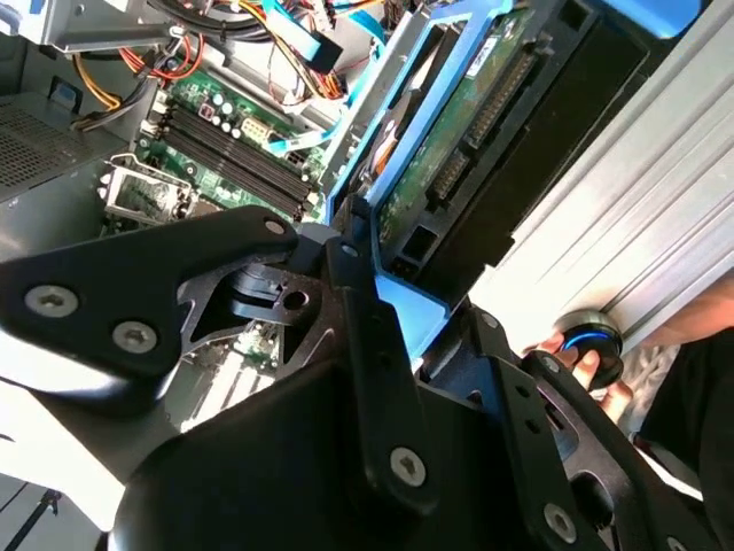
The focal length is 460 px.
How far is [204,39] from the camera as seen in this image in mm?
349

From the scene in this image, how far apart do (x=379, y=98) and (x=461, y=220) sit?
0.442 feet

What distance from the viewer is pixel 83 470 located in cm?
6.1

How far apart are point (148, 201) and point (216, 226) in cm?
35.7

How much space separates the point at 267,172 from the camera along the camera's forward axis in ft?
1.27

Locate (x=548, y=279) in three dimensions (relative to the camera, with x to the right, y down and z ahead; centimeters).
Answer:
(17.8, 0.6, 43.9)

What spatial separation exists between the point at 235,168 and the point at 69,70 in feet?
0.52

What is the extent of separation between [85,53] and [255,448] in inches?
16.49

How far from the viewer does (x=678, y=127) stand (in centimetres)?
36.4

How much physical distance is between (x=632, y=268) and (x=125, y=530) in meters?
0.47

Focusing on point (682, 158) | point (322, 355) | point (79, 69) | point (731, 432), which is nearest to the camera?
point (322, 355)

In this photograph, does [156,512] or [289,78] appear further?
[289,78]

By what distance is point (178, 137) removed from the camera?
1.237ft

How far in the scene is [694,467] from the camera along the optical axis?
2.262 feet

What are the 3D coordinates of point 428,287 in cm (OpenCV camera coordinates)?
(1.8, 0.4, 12.7)

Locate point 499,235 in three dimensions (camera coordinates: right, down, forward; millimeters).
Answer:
(35, -10, 117)

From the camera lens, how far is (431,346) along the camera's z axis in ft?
0.45

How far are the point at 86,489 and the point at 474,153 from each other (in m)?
0.10

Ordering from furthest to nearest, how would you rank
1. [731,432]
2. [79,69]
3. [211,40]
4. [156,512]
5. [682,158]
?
1. [731,432]
2. [682,158]
3. [211,40]
4. [79,69]
5. [156,512]

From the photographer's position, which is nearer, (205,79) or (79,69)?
(79,69)

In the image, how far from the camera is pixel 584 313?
17.64 inches

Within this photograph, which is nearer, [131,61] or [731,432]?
[131,61]

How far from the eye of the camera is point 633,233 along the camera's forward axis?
16.11 inches
